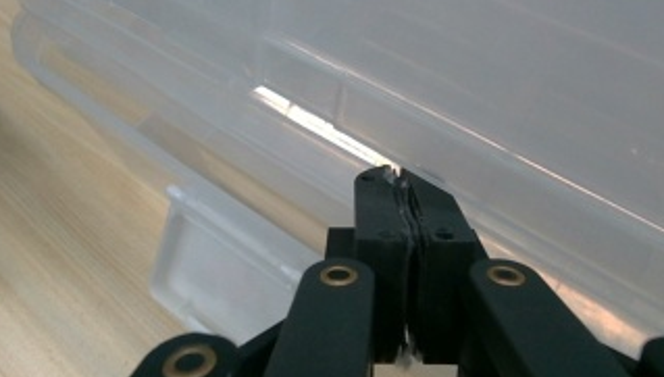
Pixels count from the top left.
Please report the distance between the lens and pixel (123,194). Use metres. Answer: 0.283 m.
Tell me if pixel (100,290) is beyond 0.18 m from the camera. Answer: Yes.
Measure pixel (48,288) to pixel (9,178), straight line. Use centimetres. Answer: 8.6 cm.
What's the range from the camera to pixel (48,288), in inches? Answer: 10.1 in.
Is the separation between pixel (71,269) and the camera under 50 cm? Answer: Yes.
